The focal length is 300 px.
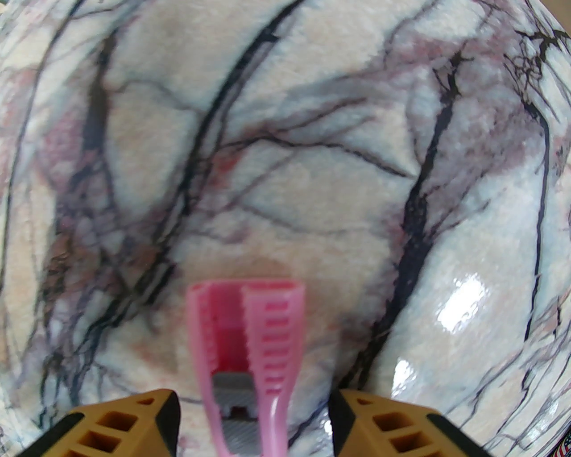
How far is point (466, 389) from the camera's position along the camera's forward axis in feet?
0.271

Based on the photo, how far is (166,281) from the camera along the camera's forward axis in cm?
9.7

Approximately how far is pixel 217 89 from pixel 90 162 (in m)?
0.054

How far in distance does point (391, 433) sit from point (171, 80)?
0.120 metres

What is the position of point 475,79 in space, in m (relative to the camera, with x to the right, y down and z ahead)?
(0.072, -0.050, 0.067)

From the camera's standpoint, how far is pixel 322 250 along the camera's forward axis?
3.37 inches

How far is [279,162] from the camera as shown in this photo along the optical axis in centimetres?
8.4

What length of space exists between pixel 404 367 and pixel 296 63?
0.344 feet

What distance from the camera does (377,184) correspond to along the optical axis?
0.080m

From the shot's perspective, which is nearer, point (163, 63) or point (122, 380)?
point (163, 63)

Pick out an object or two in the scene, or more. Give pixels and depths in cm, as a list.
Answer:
- knife (250, 339): 7.9 cm

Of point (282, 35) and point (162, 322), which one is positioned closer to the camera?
point (282, 35)

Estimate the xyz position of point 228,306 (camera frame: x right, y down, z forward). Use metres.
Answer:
(-0.008, 0.021, 0.084)

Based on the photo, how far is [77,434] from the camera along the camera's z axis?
0.162 ft

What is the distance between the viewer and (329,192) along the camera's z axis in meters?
0.083

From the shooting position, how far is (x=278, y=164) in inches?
3.31

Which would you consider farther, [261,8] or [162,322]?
[162,322]

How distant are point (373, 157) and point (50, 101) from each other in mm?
130
